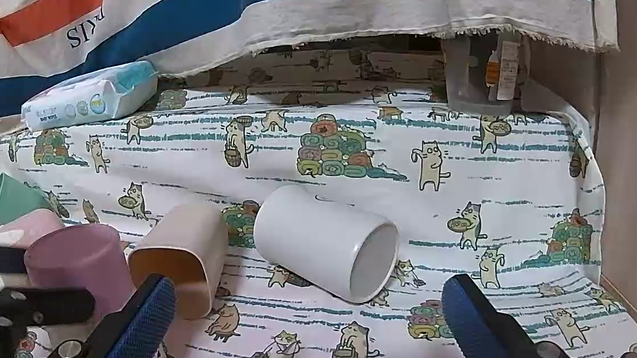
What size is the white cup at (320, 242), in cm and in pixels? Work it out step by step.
Real span ≈ 13.2 cm
Edges: (255, 218), (392, 269)
Span in the image = √((392 − 255)² + (269 − 218)²) = 146 px
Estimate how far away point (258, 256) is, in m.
0.364
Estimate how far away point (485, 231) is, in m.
0.342
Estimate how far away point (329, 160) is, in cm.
34.9
